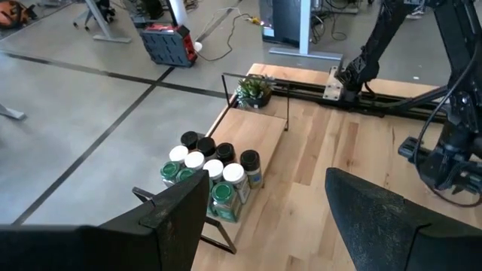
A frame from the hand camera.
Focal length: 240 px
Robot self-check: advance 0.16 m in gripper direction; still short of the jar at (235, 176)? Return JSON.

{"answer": true}

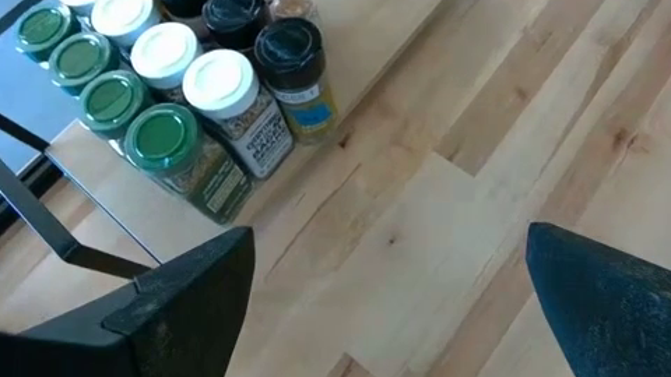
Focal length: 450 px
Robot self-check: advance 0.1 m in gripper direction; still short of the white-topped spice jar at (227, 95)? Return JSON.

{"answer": true}

